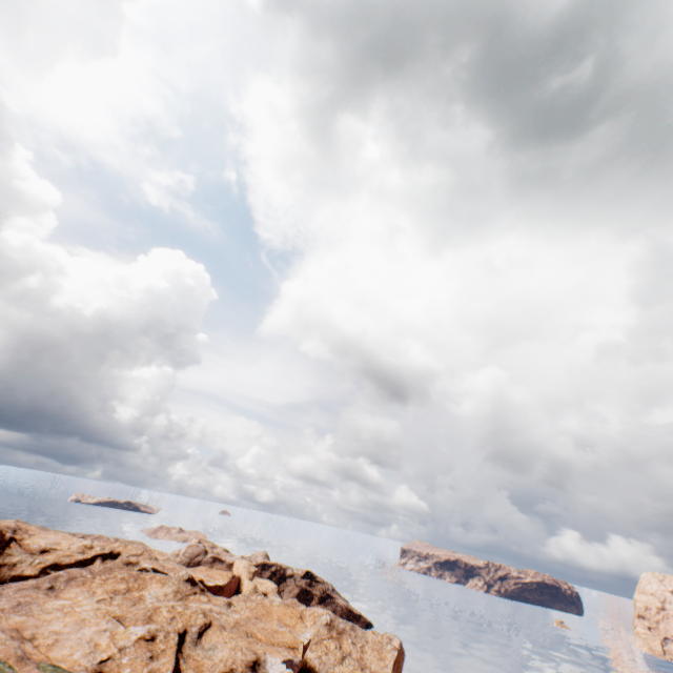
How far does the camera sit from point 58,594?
4162 cm

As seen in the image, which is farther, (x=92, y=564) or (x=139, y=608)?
(x=92, y=564)

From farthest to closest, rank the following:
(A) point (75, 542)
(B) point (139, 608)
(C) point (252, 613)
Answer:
(A) point (75, 542)
(C) point (252, 613)
(B) point (139, 608)

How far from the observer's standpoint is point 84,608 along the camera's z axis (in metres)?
37.5

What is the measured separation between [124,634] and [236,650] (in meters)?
11.1

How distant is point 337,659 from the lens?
54.0 metres

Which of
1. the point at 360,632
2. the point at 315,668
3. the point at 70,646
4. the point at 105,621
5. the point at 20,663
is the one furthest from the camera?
the point at 360,632

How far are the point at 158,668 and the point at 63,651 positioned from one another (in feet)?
26.9

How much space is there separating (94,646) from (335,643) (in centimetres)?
4233

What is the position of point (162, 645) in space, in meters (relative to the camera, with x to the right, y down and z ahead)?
(-17.42, 30.90, 33.69)

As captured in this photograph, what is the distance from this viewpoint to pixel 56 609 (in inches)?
1405

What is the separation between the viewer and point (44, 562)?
5488cm

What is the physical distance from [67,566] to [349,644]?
49998 mm

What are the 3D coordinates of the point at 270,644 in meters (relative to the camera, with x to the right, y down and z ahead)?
(-8.01, 37.51, 41.03)

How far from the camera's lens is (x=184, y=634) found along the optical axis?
36.9m

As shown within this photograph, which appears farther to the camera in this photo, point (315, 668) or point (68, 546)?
point (68, 546)

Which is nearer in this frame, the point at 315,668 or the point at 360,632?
the point at 315,668

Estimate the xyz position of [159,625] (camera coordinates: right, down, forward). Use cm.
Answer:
(-1886, 3072, 3581)

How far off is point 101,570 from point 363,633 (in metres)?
46.6

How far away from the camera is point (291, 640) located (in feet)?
136

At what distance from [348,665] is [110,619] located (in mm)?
37009

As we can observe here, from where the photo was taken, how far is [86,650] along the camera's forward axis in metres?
30.3

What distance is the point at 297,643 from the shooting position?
41219mm
